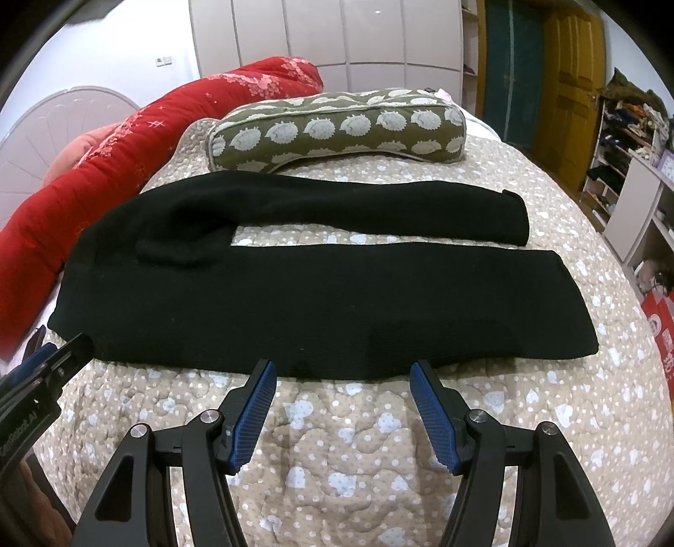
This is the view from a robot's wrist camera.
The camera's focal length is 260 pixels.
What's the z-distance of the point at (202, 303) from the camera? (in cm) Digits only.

18.7

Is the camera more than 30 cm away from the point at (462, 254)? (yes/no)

No.

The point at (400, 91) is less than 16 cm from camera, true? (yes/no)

No.

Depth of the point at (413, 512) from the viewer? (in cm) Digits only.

9.4

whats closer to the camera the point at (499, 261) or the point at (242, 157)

point at (499, 261)

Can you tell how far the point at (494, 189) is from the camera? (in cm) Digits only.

27.9

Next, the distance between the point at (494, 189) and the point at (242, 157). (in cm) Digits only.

34.6

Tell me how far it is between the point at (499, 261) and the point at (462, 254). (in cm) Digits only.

3.2

